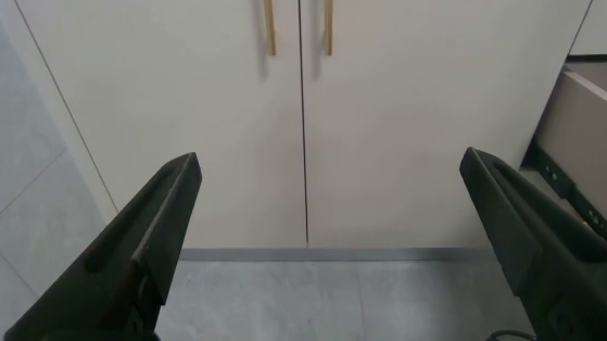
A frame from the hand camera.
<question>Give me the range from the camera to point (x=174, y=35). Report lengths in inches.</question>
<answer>20.6in</answer>
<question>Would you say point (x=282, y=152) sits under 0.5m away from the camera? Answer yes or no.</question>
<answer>no</answer>
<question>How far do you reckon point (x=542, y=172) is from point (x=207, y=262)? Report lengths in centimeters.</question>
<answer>75.5cm</answer>
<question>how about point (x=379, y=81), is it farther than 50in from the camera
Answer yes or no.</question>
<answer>no</answer>
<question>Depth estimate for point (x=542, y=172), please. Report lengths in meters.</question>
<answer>0.612m</answer>
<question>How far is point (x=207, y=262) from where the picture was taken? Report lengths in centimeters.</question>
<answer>89.4cm</answer>
